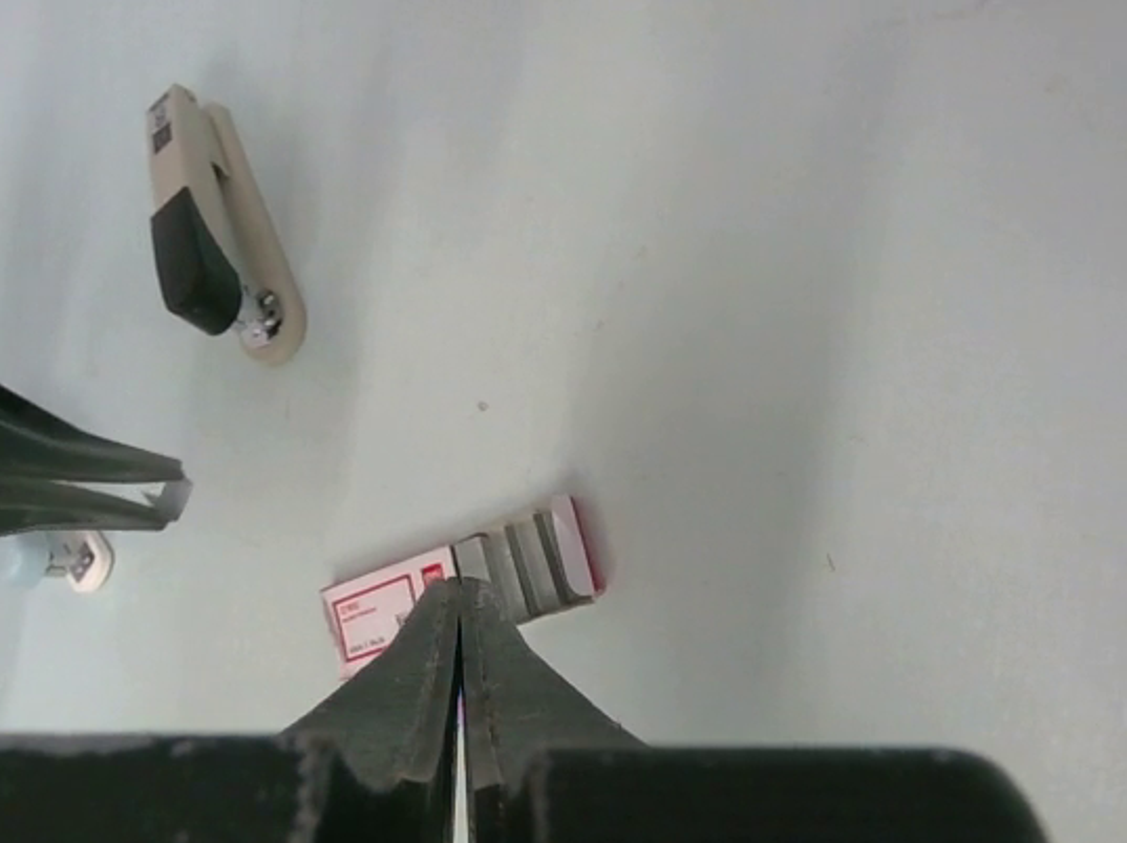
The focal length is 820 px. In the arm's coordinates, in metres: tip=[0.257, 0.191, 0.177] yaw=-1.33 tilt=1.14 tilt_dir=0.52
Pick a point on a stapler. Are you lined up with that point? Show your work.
Stapler: pixel (227, 277)
Going straight down, the gripper lands at: (703, 617)
Gap right in the picture ≈ -0.184 m
Gap up in the picture ≈ 0.149 m
Picture right, in the arm's axes = (cos(yaw), sin(yaw)) = (cos(-1.33), sin(-1.33)) = (0.238, -0.971)
Picture up, in the arm's axes = (-sin(yaw), cos(yaw)) = (0.971, 0.238)
Move = gap right * picture right + gap up * picture up = -0.184 * (0.238, -0.971) + 0.149 * (0.971, 0.238) = (0.101, 0.214) m
Goal = tip + move = (0.257, 0.191) + (0.101, 0.214) = (0.358, 0.405) m
Distance to move = sqrt(0.101^2 + 0.214^2) = 0.237 m
Lined up (within 0.02 m)? 0.237 >= 0.02, so no
